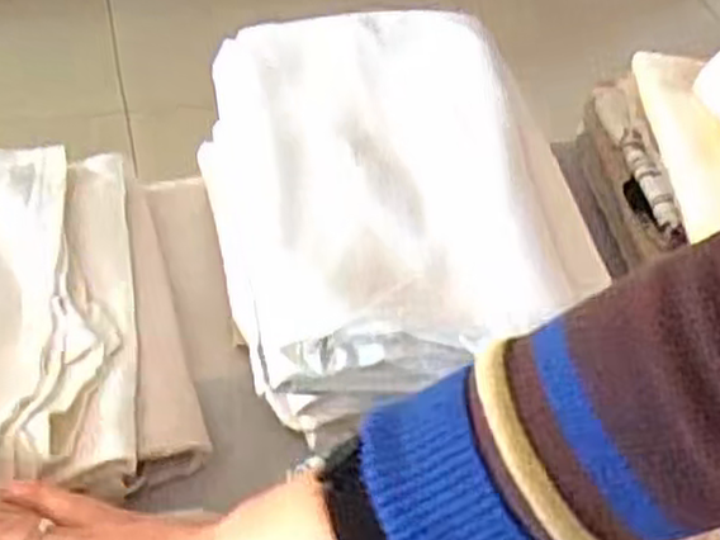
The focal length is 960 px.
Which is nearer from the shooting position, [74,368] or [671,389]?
[671,389]

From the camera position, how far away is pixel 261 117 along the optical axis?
54.8cm

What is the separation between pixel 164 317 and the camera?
0.55 meters

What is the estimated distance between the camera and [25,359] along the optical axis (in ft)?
1.68

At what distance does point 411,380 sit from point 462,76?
0.716 feet

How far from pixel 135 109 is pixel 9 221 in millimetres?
914

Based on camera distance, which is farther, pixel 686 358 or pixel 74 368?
pixel 74 368

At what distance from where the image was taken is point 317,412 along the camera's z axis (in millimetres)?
501

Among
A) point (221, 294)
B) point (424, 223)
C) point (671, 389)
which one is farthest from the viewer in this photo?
point (221, 294)

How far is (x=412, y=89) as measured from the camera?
58.6cm

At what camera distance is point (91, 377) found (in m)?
0.50

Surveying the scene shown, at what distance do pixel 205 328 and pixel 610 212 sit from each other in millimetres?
274

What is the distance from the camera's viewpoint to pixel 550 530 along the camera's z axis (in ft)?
0.99

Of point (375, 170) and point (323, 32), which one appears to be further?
point (323, 32)

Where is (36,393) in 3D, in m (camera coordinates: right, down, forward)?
(-0.163, 0.063, 0.491)

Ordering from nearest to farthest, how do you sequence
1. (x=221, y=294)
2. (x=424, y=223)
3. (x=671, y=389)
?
(x=671, y=389)
(x=424, y=223)
(x=221, y=294)

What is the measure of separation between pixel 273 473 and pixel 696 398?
0.915 ft

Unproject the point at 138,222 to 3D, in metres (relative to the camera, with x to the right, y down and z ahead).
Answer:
(-0.133, -0.028, 0.593)

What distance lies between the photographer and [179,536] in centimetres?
37.7

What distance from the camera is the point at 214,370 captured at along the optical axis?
1.770ft

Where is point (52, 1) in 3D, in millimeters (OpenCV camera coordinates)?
(-509, -445, 1658)

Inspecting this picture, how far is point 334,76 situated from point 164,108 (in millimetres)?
929

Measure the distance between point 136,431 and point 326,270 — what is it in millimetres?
129
